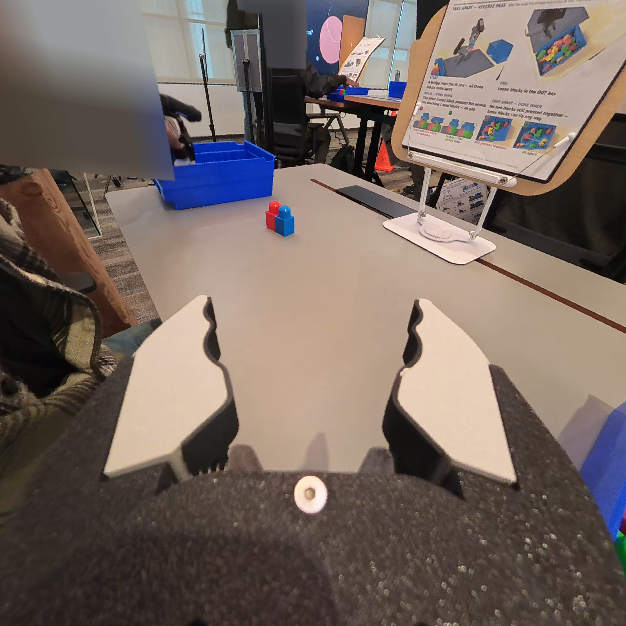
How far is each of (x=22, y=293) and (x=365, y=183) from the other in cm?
89.4

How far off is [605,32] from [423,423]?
59.8cm

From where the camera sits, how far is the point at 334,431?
0.908 ft

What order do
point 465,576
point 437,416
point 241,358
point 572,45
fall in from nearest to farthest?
1. point 465,576
2. point 437,416
3. point 241,358
4. point 572,45

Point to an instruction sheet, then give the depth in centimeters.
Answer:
[501,88], 43.1 centimeters

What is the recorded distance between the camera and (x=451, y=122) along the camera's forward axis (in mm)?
496

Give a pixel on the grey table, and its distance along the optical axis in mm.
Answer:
(305, 305), 424 mm

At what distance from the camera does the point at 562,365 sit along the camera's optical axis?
1.175 ft

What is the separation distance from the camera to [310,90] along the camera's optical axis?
2.14 m

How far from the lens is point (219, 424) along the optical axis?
68 millimetres

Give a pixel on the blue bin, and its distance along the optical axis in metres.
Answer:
[220,176], 0.652 metres

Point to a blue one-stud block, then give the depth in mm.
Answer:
[285, 220], 566 mm

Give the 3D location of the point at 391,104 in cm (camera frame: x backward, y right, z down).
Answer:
(-186.1, 55.8, -147.8)

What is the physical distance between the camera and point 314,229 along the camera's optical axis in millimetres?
622

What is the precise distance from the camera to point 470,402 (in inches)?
2.83

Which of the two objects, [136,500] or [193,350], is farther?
[193,350]

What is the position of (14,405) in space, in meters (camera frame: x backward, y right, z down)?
(-0.254, -0.289, 0.089)

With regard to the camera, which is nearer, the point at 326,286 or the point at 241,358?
the point at 241,358

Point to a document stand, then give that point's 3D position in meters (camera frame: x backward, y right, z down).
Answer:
(440,237), at (-0.606, 0.294, -0.175)

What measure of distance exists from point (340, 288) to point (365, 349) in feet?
0.45

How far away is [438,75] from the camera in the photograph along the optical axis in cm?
49.2

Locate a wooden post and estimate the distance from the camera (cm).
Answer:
[57,237], 72.3 cm

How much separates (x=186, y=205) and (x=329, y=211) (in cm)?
36.4
